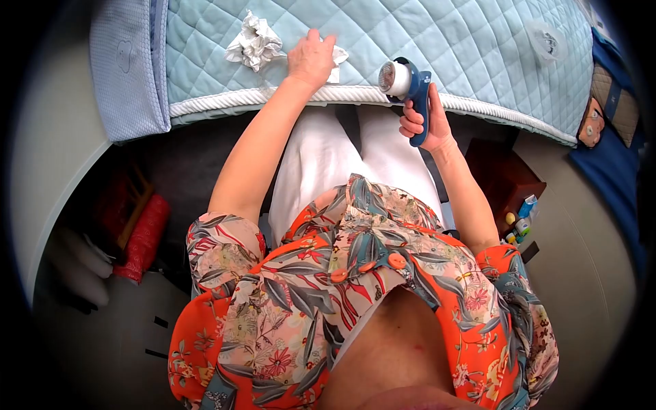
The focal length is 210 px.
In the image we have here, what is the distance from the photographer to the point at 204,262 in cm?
17.6

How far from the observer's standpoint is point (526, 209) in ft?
2.812

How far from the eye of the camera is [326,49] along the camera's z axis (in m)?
0.267

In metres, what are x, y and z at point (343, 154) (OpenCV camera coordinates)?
(0.023, -0.087, 0.418)

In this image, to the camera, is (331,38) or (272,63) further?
(272,63)

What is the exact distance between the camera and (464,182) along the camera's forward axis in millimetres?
306

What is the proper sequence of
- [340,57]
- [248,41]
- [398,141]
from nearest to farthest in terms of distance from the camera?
1. [248,41]
2. [340,57]
3. [398,141]

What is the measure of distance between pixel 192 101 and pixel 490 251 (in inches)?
24.04

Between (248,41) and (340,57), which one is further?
(340,57)

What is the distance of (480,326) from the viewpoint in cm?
11.3

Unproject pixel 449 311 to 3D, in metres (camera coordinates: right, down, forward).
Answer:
(0.080, 0.077, 0.112)

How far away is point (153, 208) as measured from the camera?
3.502 ft

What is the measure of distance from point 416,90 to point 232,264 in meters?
0.339

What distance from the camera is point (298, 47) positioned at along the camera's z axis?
0.269 metres

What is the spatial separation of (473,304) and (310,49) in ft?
1.219

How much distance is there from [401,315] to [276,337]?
109 mm

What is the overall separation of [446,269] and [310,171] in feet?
1.008

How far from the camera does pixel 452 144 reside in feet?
1.058

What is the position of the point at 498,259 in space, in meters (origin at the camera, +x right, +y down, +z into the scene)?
(0.212, 0.079, 0.198)

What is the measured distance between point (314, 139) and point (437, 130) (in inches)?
10.63

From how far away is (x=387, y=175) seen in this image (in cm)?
36.8

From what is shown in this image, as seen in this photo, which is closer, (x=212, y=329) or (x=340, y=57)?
(x=212, y=329)

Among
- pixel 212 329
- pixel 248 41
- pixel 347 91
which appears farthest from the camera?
pixel 347 91
